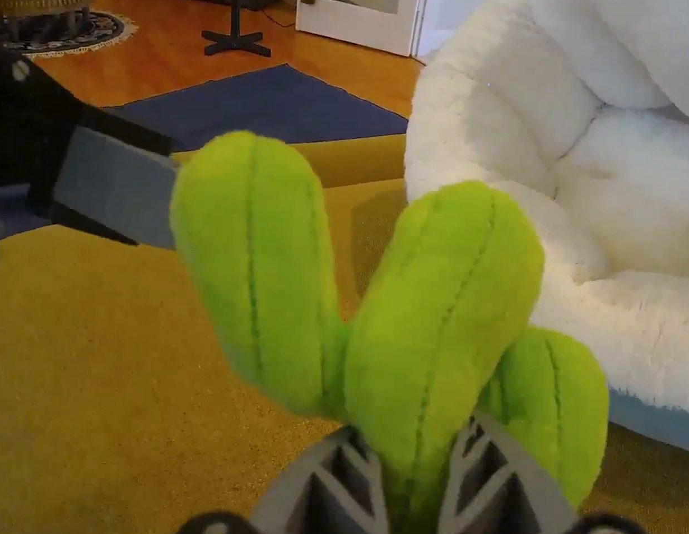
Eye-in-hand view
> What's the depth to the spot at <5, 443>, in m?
0.338 m
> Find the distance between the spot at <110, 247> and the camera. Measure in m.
0.497 m
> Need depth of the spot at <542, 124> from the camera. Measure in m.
0.525 m
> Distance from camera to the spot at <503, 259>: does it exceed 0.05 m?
yep
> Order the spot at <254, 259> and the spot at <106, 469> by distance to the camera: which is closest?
the spot at <254, 259>
